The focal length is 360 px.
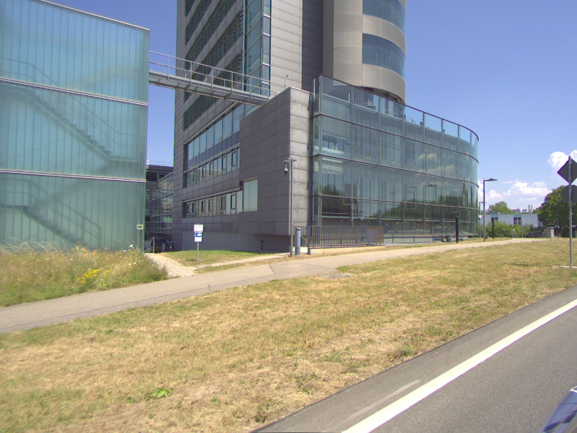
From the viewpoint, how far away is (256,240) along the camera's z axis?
83.7ft

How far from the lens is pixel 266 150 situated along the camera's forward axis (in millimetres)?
21704

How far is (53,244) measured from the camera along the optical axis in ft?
48.1

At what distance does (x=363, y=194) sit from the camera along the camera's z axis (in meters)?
22.1

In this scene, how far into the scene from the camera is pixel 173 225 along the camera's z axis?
48247 millimetres

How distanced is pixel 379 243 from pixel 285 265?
28.8ft

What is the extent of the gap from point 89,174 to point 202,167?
76.1 feet

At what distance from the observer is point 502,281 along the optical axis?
332 inches

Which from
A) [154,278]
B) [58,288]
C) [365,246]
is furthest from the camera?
[365,246]

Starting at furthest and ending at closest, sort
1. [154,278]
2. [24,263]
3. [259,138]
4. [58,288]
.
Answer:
[259,138] → [24,263] → [154,278] → [58,288]

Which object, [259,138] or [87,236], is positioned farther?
[259,138]

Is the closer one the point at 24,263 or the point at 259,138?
the point at 24,263

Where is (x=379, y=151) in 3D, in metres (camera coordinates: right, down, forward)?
(5.80, -3.98, 22.63)

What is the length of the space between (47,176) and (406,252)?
15.9m

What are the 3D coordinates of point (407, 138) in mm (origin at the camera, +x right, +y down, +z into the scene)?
(8374, -5278, 24892)

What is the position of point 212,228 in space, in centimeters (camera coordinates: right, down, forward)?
(-712, 105, 3383)

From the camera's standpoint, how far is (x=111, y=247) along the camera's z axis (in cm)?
1581

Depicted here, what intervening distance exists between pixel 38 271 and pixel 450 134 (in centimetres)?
2800

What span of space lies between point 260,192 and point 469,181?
63.2ft

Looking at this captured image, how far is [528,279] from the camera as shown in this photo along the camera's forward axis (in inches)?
345

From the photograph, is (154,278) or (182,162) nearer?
(154,278)

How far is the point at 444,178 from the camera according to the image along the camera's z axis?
27160mm

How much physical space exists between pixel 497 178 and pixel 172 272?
2386 cm
